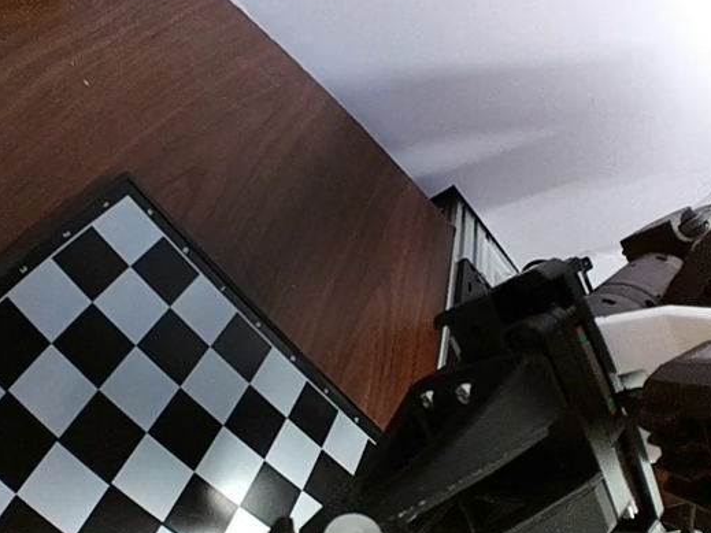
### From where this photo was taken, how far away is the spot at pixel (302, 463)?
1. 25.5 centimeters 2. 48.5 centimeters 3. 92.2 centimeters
1.

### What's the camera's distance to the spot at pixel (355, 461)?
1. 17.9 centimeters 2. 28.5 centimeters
2.

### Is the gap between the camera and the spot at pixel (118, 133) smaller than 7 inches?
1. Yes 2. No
2.

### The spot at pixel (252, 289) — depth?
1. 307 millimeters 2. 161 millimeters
1.

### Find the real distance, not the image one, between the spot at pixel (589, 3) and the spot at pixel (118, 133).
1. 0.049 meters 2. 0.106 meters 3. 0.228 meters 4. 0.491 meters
4.

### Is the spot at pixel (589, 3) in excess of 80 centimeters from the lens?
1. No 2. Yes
1.

